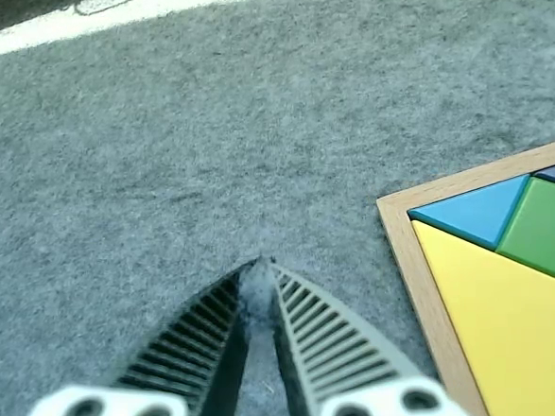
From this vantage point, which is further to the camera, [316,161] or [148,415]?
[316,161]

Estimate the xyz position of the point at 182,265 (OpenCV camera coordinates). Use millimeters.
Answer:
(-45, 27, 202)

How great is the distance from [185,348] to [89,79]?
249mm

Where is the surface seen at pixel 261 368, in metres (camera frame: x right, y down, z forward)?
(-0.006, 0.063, 0.170)

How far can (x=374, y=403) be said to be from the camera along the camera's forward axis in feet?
0.25

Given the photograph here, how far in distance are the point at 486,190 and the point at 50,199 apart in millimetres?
228

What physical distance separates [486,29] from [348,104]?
0.08m

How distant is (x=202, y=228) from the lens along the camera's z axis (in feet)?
0.68

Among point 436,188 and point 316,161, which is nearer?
point 436,188

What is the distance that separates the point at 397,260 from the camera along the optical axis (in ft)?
0.55

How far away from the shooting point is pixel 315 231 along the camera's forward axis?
0.19m

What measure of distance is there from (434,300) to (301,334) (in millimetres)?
78

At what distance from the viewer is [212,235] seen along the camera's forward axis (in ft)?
0.67

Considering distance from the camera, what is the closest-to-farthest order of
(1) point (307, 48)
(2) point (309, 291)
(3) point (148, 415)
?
(3) point (148, 415)
(2) point (309, 291)
(1) point (307, 48)

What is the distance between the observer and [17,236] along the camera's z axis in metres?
0.24

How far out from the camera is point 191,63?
26.6cm

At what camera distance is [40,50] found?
32.5cm
